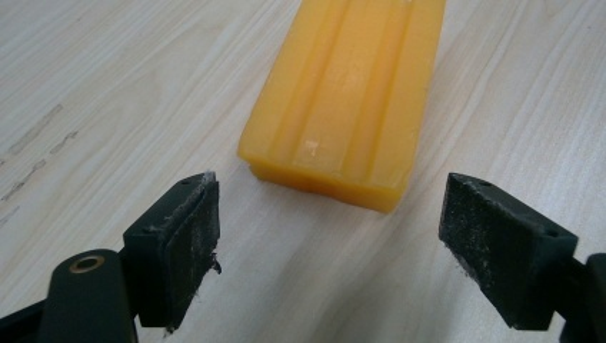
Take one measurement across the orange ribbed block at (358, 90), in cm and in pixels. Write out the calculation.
True size ≈ 6.8 cm
Edges: (273, 67), (423, 109)
Apparent size = √((423 - 273)² + (109 - 67)²) = 156 px
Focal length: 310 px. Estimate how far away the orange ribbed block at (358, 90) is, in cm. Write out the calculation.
Depth = focal length · true size / apparent size = 310 · 6.8 / 156 = 13.5 cm
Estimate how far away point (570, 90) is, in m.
0.153
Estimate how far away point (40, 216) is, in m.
0.166
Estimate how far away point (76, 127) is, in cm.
18.6
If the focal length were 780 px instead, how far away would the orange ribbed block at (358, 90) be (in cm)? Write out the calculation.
Depth = focal length · true size / apparent size = 780 · 6.8 / 156 = 34.0 cm
